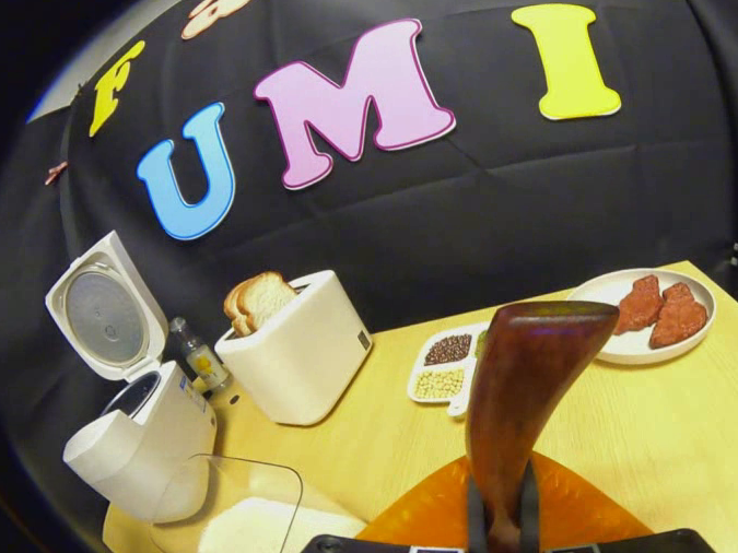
larger camera distance the surface at (334, 98) or the surface at (476, 343) = The surface at (334, 98).
larger camera distance the surface at (385, 161) or the surface at (672, 400) = The surface at (385, 161).
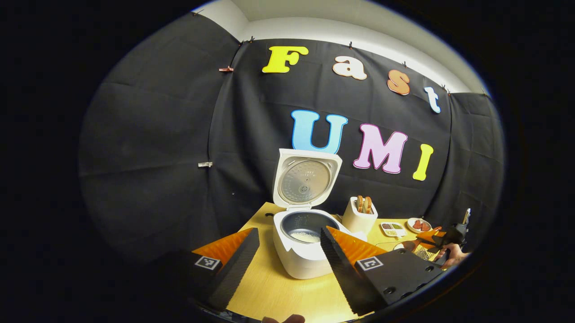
larger camera distance the surface at (301, 135) or the surface at (308, 234) = The surface at (301, 135).
larger camera distance the surface at (172, 209) or the surface at (244, 107) = The surface at (244, 107).
